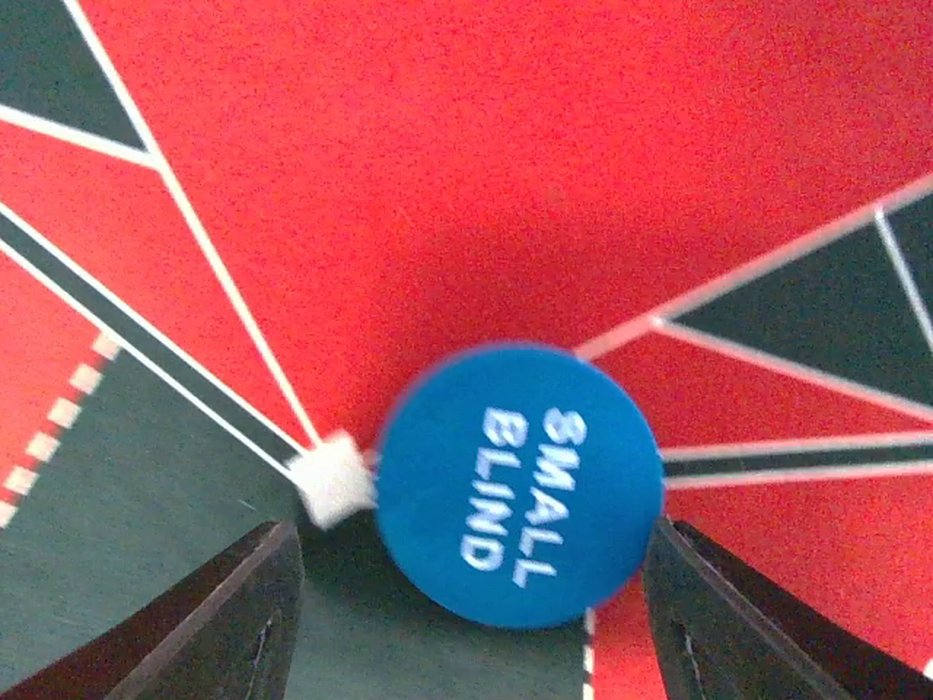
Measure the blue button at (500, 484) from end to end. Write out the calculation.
Actual size ≈ 4.4 cm
Endpoints: (379, 474), (663, 498)
Size in the image = √((663 - 379)² + (498 - 474)²) = 285 px
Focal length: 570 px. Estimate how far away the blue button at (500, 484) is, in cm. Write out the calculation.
Depth = focal length × actual size / size in the image = 570 × 4.4 / 285 = 8.8 cm
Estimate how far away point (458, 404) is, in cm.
8.6
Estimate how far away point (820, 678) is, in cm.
5.3
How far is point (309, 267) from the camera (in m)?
0.09
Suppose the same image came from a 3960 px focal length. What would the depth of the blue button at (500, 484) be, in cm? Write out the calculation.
Depth = focal length × actual size / size in the image = 3960 × 4.4 / 285 = 61.1 cm
